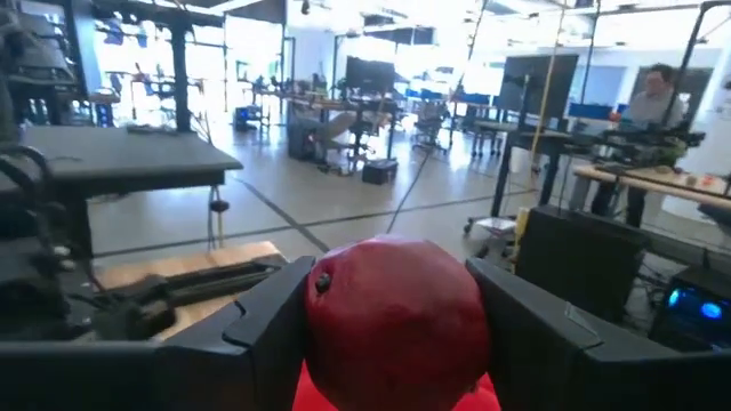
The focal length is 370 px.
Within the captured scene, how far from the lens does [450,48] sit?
5.410 metres

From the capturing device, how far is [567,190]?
9.195 ft

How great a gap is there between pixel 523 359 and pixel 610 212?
299.3 cm

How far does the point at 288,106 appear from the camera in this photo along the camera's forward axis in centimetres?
546.8

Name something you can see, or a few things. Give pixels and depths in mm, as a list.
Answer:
- red fruit (393, 325): 78 mm

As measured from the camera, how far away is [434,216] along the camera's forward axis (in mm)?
3720

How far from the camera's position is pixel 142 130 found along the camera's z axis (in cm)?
122.5

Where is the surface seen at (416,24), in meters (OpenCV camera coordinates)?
(0.782, -2.671, 5.372)

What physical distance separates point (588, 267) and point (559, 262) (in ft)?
0.528

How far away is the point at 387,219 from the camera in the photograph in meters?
3.543

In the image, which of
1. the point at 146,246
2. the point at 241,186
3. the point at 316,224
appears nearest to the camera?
the point at 146,246

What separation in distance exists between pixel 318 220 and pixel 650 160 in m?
2.529

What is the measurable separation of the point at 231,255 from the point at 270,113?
203.64 inches

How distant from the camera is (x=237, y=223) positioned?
3.129 m

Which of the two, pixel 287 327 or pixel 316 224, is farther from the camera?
pixel 316 224

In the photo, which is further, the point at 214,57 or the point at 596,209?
the point at 214,57

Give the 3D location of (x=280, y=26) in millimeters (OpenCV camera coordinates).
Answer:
(-1180, -2604, 5301)

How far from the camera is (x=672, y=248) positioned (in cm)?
196.9
